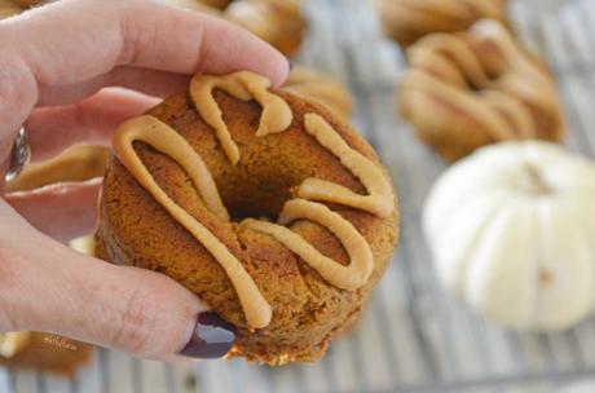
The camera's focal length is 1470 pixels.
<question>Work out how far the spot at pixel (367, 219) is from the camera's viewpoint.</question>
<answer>Approximately 34.2 cm.</answer>
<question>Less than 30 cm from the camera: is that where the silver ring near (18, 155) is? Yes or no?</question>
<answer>no</answer>
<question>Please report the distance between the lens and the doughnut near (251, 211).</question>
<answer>Looks like 36.3 cm.</answer>
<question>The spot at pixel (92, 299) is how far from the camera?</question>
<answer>Roughly 31.2 cm from the viewpoint.</answer>
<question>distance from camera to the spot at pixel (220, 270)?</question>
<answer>Somewhere near 32.7 cm.</answer>
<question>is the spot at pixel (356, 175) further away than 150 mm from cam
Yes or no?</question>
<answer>yes</answer>
